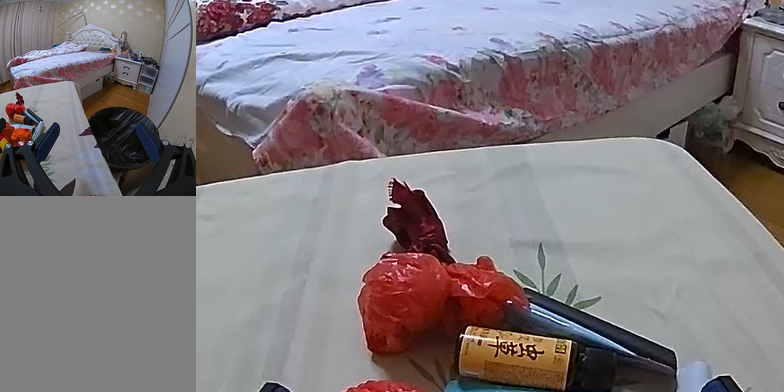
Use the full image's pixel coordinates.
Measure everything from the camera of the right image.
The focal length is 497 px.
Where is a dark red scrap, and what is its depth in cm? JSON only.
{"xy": [416, 216], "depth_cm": 29.4}
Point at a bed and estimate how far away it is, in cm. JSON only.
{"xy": [449, 54], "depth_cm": 75.1}
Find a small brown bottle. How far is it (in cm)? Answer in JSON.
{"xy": [531, 358], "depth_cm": 21.1}
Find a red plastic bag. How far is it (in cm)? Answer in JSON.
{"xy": [407, 296], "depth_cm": 21.6}
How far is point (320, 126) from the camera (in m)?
0.545
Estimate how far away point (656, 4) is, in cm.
132.4
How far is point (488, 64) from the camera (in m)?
0.775
